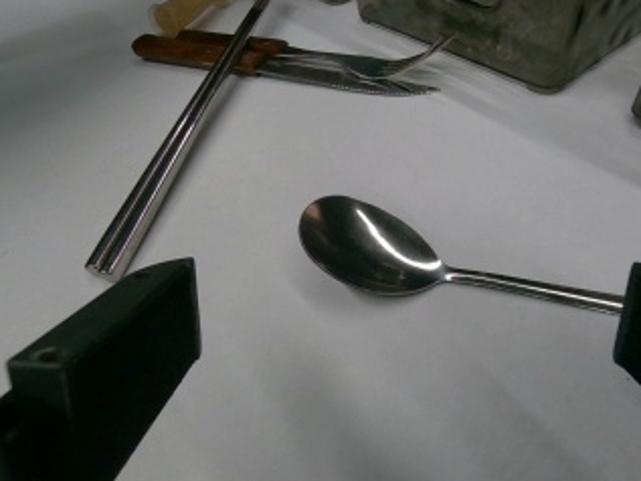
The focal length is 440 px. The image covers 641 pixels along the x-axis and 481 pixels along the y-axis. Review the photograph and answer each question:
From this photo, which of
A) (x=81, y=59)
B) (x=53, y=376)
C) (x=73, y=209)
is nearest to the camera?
(x=53, y=376)

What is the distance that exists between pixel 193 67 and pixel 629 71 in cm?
24.4

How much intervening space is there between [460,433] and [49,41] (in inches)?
15.92

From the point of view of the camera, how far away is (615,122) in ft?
0.577

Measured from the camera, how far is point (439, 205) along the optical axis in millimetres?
166

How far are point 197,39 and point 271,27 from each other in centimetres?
5.1

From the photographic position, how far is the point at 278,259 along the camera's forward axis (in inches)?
6.57

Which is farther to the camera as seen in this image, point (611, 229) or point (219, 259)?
point (219, 259)

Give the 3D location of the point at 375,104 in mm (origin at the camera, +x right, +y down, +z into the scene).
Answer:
(28, -68, 218)

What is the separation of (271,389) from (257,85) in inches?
7.05

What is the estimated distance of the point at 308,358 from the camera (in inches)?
5.42

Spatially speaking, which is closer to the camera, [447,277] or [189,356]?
[189,356]

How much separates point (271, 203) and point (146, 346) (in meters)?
0.120

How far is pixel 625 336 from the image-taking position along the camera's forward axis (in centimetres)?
8.0

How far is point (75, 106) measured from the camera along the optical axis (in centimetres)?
28.2

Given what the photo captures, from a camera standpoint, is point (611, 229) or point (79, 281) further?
point (79, 281)

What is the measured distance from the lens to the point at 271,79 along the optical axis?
0.835 ft

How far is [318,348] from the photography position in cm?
13.9

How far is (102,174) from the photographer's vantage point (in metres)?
0.228

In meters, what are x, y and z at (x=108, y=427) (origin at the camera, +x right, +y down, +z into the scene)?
(-0.030, 0.026, 0.064)

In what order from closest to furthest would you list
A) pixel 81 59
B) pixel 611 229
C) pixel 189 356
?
pixel 189 356 < pixel 611 229 < pixel 81 59

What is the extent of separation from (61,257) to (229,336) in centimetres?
9.3

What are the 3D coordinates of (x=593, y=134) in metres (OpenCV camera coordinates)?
(0.114, -0.045, 0.173)
